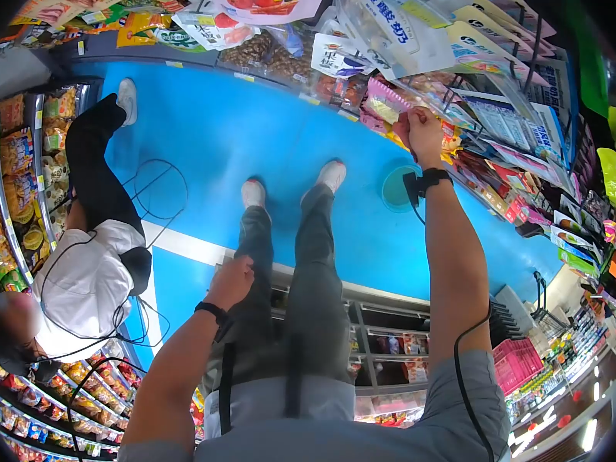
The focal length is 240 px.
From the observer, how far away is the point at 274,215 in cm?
121.6

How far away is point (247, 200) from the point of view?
111.7cm

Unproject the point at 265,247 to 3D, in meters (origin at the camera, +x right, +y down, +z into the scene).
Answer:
(-0.184, 0.071, 1.009)

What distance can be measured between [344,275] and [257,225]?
842 mm

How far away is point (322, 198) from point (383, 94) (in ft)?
1.92

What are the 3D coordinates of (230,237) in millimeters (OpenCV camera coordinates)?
(-415, 36, 1229)

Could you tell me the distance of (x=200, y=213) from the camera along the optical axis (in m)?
1.20

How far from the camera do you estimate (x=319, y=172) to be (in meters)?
1.09

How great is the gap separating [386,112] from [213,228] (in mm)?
1033

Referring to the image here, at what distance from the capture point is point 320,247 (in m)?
0.83

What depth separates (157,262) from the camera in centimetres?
136.6

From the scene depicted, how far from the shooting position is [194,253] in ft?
4.30

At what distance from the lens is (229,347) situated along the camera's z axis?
1.695ft

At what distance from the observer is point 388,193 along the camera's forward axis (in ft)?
3.76

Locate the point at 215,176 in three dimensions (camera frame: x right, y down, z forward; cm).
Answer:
(-47.4, -28.4, 113.7)

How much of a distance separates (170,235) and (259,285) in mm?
1034

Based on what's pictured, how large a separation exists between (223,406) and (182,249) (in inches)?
46.27

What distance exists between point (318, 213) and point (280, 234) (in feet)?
1.25
